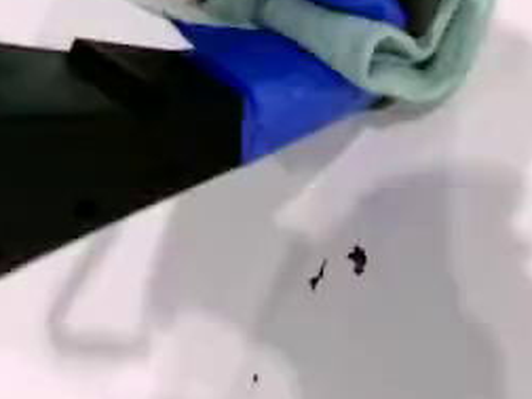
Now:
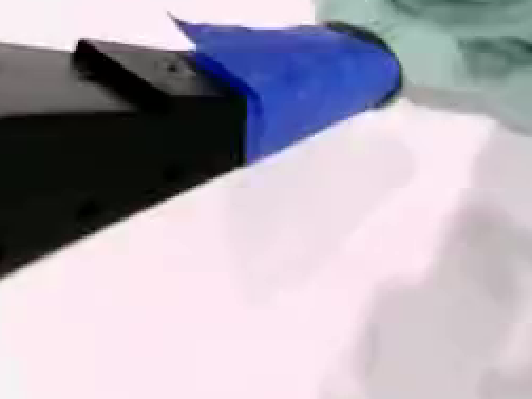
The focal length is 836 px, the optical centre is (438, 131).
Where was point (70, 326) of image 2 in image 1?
out of view
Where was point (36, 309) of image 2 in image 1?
out of view
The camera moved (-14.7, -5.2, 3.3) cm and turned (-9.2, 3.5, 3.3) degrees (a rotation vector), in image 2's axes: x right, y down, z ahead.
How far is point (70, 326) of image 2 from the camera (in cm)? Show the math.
Same point in image 1: out of view, so can't triangulate
Estimated depth ≈ 21.5 cm
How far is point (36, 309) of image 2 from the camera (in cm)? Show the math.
Same point in image 1: out of view, so can't triangulate
Estimated depth ≈ 22.3 cm
